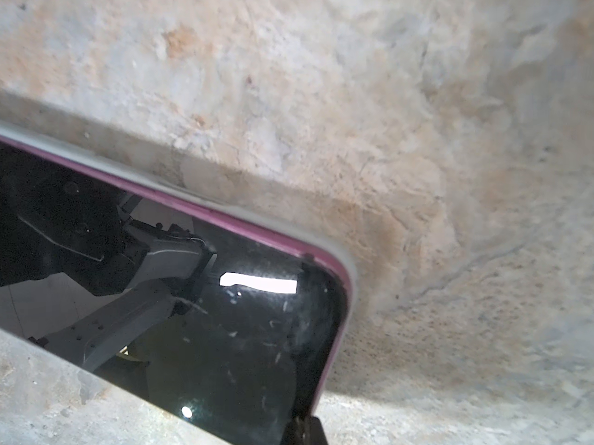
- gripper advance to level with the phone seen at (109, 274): 2.6 centimeters
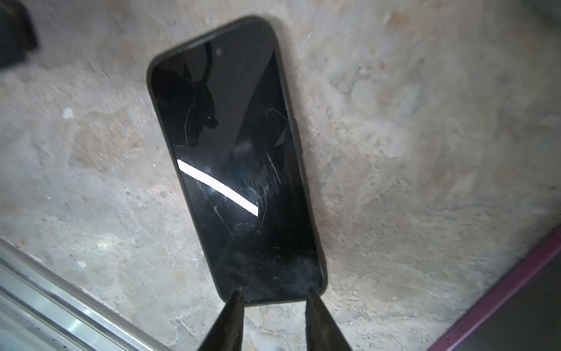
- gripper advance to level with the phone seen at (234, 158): 4.8 centimeters
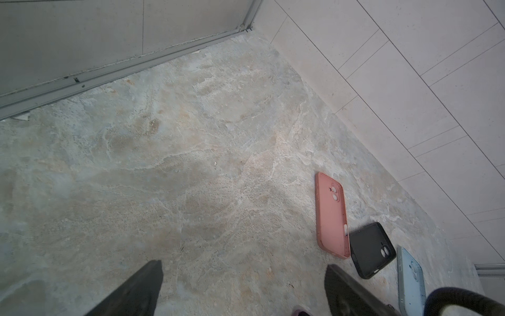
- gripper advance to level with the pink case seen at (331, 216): 20.8 centimeters
